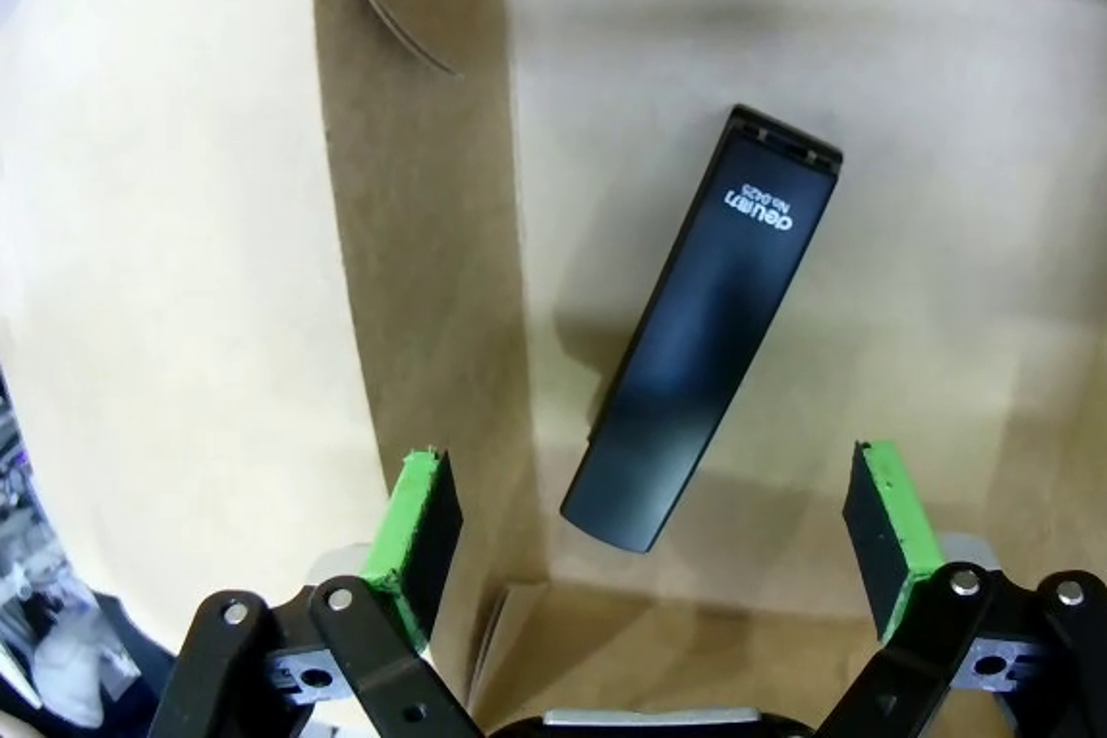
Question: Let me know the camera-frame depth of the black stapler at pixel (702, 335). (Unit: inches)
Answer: 6.6 in

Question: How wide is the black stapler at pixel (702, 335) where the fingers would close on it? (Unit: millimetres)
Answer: 29 mm

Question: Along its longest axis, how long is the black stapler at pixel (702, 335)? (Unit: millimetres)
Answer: 122 mm

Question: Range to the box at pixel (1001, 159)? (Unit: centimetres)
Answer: 17.1 cm

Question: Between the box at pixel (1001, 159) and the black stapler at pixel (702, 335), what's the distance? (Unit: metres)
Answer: 0.098 m

